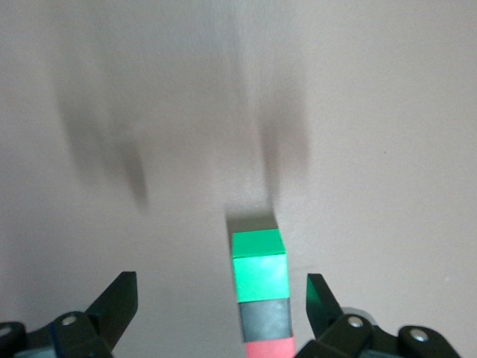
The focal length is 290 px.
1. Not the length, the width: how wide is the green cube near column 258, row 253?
~0.032 metres
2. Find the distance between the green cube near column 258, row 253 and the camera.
~0.179 metres
